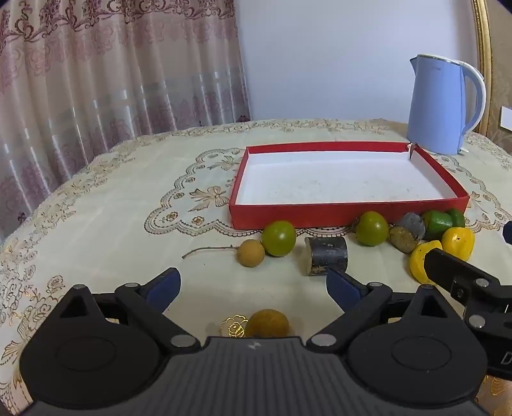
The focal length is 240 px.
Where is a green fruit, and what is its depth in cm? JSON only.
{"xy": [278, 237], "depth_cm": 22.3}
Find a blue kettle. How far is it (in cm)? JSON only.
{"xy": [441, 102], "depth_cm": 36.8}
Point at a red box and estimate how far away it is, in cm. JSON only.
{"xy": [348, 216], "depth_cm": 24.7}
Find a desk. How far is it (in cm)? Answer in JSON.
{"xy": [95, 224], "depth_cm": 32.1}
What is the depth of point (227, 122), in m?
1.332
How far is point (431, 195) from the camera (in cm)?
28.8
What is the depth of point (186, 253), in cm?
25.2
